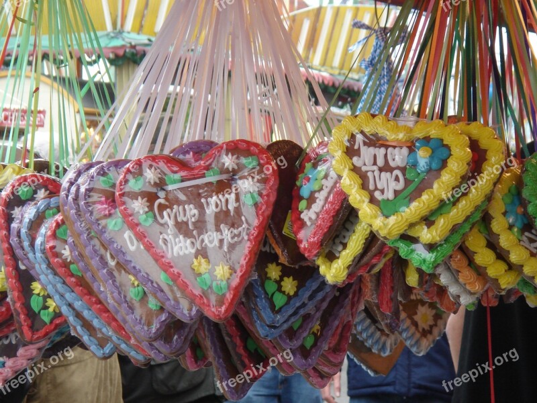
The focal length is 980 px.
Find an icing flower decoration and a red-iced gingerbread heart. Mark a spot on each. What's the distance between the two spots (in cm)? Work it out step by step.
Icing flower decoration: at (514, 208), depth: about 106.3 cm
Red-iced gingerbread heart: at (202, 217), depth: about 111.9 cm
Offset across the image: about 34.1 cm
Depth offset = 111.9 - 106.3 = 5.6 cm
Total distance = sqrt(offset across the image^2 + depth offset^2) = sqrt(34.1^2 + 5.6^2) = 34.6 cm
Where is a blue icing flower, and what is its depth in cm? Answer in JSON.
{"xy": [428, 155], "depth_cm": 103.4}
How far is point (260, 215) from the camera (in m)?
1.121
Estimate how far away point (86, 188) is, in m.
1.135
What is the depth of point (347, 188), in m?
1.044
